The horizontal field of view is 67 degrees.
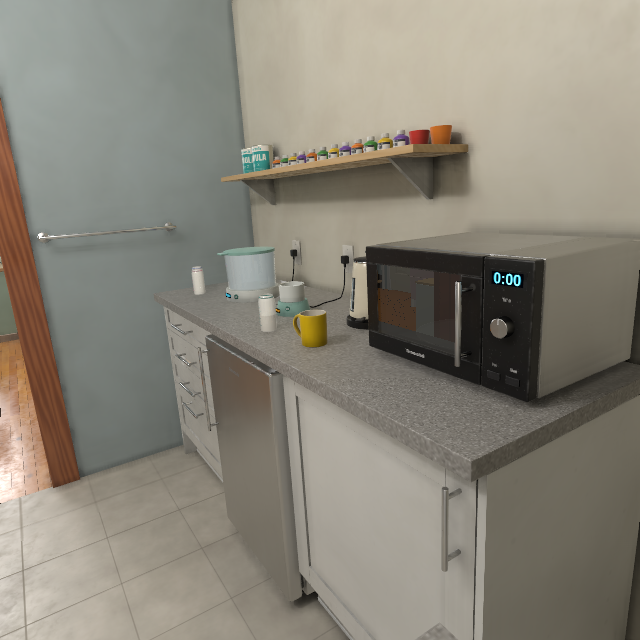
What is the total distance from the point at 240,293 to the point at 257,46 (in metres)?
1.240

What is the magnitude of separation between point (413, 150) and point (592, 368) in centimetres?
70.2

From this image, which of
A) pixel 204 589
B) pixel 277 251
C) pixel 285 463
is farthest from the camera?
pixel 277 251

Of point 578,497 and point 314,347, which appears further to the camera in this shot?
point 314,347

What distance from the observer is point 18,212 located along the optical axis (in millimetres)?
2110

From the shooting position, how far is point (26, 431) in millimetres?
3040

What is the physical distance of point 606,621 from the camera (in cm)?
117.8

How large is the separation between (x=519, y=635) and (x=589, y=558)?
249 millimetres

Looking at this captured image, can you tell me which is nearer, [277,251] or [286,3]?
[286,3]

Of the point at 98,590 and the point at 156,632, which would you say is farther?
the point at 98,590

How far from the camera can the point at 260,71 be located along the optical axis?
2.337 m

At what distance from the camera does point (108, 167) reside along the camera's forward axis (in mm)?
2287

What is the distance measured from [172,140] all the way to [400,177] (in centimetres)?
134.1

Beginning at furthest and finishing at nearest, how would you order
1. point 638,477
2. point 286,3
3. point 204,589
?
point 286,3, point 204,589, point 638,477

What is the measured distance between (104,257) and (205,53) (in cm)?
115.1

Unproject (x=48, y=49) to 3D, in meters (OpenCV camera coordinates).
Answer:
(-1.178, -1.173, 2.080)

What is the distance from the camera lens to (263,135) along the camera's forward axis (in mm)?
2431

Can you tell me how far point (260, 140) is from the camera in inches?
97.15

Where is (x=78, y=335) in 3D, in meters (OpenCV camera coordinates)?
(-1.183, 0.076, 2.349)

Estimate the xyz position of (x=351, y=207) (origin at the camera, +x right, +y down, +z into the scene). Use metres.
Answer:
(0.126, -0.452, 1.926)

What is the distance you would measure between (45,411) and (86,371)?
256 mm

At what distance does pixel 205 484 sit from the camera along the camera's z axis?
2.348m

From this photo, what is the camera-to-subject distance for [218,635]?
1.526m
